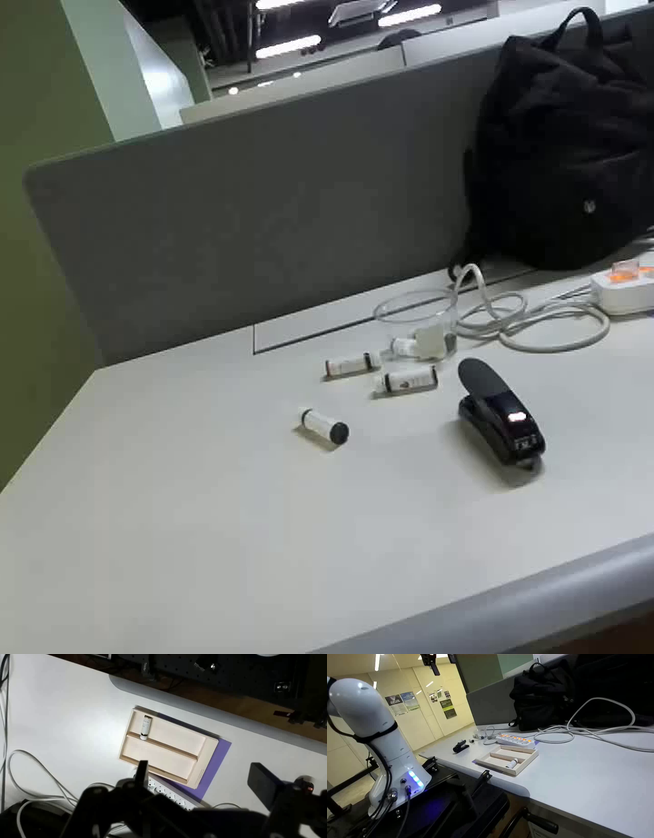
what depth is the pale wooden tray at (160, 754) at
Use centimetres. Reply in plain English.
From the lens, the pale wooden tray at (160, 754) is about 63.4 cm away.
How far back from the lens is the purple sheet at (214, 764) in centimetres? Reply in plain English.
The scene depth at the purple sheet at (214, 764) is 63.5 cm.
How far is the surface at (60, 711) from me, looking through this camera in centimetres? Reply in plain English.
The z-distance from the camera to the surface at (60, 711) is 62.0 cm.
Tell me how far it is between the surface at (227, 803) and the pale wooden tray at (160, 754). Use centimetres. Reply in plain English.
As the crow flies, the surface at (227, 803) to the pale wooden tray at (160, 754) is 30.3 cm.
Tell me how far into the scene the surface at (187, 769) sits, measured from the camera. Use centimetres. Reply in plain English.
The surface at (187, 769) appears at a camera distance of 64.4 cm.
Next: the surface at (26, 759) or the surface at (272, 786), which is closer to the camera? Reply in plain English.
Looking at the surface at (26, 759) and the surface at (272, 786), the camera sits closer to the surface at (272, 786).
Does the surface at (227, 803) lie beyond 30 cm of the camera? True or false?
true
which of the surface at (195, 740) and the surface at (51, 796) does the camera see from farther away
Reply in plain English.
Of the two, the surface at (195, 740) and the surface at (51, 796), the farther is the surface at (51, 796).
